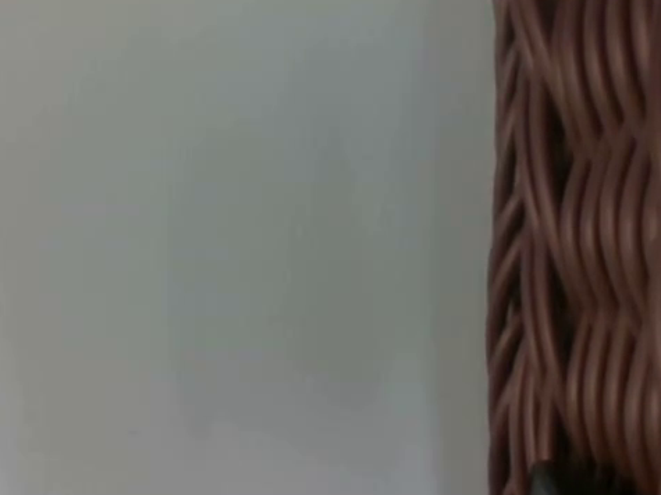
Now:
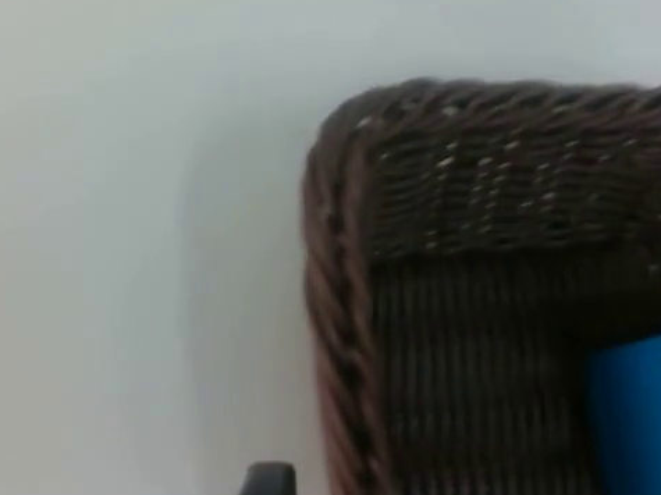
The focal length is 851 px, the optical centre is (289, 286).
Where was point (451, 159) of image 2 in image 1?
out of view
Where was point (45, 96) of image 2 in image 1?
out of view
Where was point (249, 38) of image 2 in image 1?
out of view
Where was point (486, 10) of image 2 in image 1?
out of view
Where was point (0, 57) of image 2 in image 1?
out of view
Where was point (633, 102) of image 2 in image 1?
out of view
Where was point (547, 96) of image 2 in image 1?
out of view
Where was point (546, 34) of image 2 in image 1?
out of view
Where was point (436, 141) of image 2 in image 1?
out of view
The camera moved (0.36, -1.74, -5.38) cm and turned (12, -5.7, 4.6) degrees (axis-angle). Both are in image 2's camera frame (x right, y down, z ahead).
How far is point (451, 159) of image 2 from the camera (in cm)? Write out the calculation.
Match in image 1: out of view, so can't triangulate
Depth by eye ≈ 26.1 cm
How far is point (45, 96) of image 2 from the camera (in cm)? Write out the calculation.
Match in image 1: out of view, so can't triangulate
Depth by eye ≈ 28.6 cm
